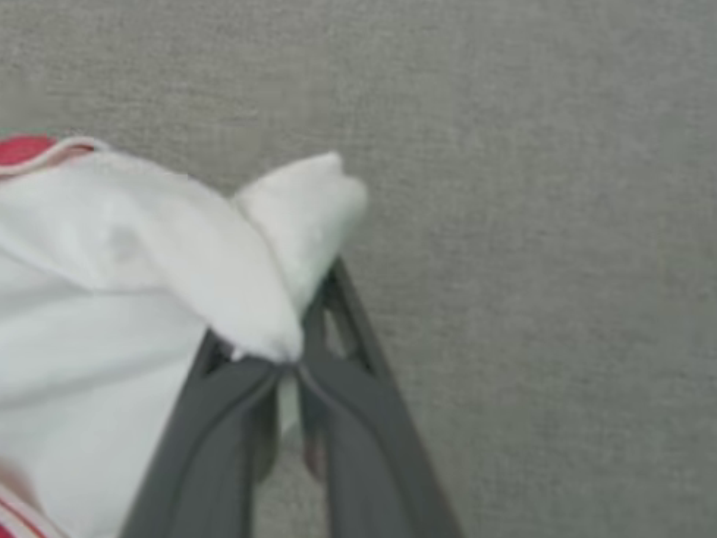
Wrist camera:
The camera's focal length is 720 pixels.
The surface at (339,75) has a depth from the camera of 24.1 centimeters.
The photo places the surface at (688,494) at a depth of 20.7 centimeters.
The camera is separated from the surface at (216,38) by 24.3 centimeters.
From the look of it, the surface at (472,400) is 21.0 centimeters from the camera.
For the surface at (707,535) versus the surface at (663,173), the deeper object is the surface at (663,173).
